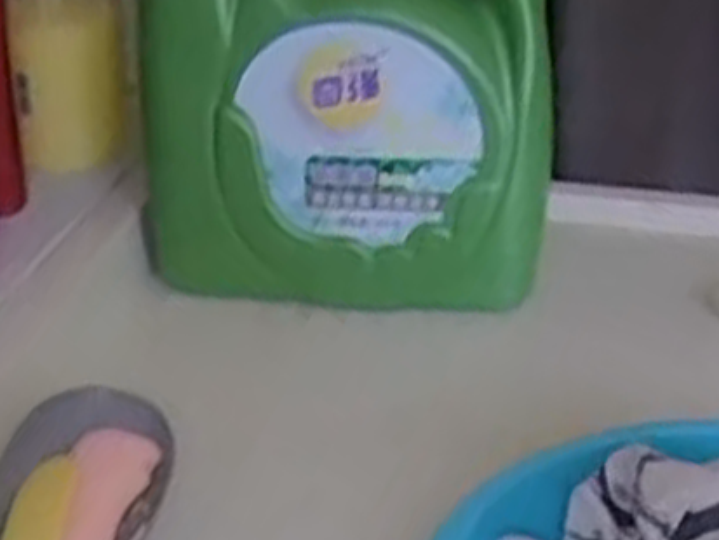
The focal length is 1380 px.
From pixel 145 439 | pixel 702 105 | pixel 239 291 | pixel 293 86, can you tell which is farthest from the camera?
pixel 702 105

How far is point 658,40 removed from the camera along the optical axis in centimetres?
128.0

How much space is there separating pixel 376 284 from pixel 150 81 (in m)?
0.19

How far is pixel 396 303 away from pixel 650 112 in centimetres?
57.4

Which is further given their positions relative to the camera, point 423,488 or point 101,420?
point 423,488

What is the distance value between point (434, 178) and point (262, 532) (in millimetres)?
260

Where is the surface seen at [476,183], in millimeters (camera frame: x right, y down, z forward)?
(71, -53, 844)

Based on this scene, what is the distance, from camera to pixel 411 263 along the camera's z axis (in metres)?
0.87

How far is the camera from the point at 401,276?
87.5 cm

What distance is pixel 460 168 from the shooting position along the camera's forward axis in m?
0.84

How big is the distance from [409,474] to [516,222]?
0.602 feet

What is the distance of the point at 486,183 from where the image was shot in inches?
33.32

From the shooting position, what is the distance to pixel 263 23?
0.81 meters

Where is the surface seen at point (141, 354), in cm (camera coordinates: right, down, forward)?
(-14.1, 5.5, 89.3)

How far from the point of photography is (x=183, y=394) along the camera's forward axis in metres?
0.90

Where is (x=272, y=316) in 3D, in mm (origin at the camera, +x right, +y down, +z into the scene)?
(-57, 30, 896)

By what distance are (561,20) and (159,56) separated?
571mm

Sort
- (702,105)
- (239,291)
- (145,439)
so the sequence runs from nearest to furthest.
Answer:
1. (145,439)
2. (239,291)
3. (702,105)

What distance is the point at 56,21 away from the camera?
0.92 metres

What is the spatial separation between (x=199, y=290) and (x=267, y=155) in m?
0.12

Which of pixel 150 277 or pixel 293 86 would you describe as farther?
pixel 150 277

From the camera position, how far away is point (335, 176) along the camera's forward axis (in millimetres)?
843

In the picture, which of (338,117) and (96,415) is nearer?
(96,415)
